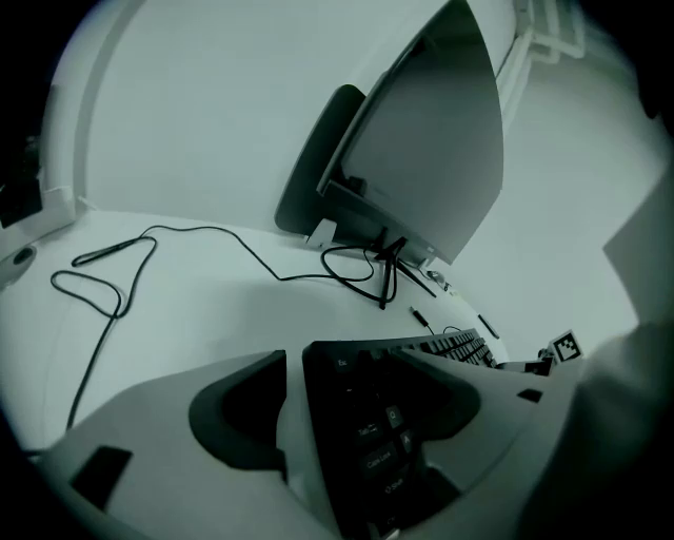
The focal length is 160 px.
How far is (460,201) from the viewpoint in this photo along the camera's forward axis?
28.4 cm

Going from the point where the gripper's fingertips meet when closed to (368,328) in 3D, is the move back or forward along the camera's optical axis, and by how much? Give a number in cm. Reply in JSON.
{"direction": "forward", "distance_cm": 8.4}

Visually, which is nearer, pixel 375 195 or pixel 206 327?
pixel 206 327

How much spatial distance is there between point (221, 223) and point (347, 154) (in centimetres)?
20.4

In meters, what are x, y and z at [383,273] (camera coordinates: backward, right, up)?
(-0.372, 0.105, -0.005)

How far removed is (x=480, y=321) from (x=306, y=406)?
0.91 metres

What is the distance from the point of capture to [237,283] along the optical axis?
0.477ft

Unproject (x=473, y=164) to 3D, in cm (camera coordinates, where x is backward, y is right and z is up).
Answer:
(-21.9, 25.8, 20.8)

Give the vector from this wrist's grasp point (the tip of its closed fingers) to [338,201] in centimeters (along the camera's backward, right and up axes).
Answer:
(-3.7, -0.9, 12.1)

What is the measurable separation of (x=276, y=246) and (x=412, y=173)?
0.21m

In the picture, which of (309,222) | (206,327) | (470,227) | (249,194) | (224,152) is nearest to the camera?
(206,327)

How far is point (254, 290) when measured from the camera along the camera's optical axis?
15.0 cm

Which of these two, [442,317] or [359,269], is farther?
[442,317]

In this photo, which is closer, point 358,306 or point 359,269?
point 358,306

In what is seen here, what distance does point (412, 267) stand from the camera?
0.60 m

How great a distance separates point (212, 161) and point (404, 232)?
0.30m

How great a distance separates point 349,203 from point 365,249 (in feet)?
0.82

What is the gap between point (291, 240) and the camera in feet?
0.88

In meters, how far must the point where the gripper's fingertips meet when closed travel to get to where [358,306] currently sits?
0.11

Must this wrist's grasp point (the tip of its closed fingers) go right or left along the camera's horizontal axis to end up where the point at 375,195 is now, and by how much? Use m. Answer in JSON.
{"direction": "right", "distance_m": 0.033}

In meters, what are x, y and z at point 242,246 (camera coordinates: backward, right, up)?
(-0.192, -0.129, 0.034)

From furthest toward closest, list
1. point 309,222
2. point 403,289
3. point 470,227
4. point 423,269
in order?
point 423,269 → point 470,227 → point 403,289 → point 309,222

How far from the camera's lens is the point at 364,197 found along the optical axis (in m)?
0.17

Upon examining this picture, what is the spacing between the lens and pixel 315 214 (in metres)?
0.26

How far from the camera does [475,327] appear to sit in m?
0.49

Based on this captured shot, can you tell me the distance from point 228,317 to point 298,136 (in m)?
0.23

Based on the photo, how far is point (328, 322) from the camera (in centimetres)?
17.0
